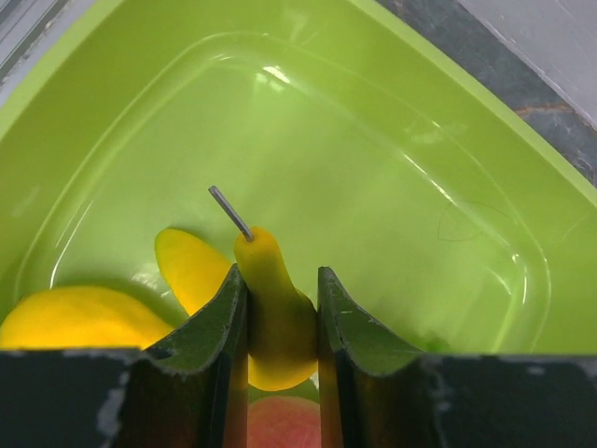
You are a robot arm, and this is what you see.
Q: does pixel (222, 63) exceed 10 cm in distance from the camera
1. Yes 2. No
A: 1
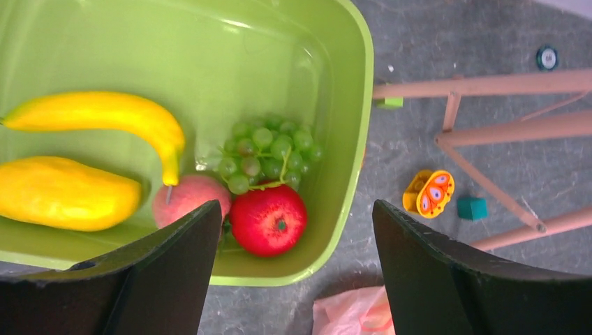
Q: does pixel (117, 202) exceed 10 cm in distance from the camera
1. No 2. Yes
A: 2
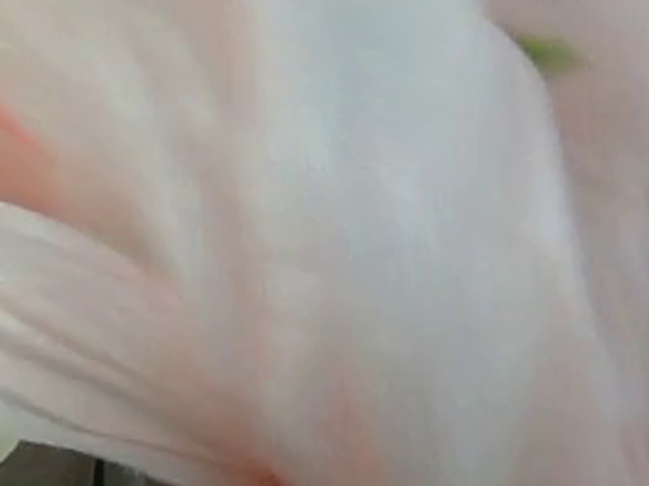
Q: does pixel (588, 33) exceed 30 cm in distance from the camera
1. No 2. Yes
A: 1
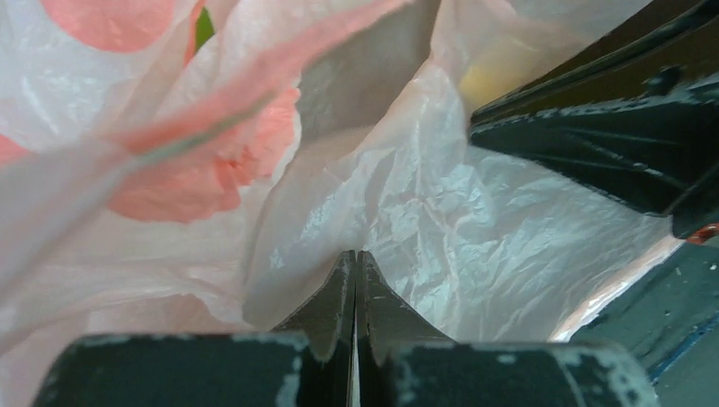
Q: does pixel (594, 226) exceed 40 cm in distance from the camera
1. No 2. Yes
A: 1
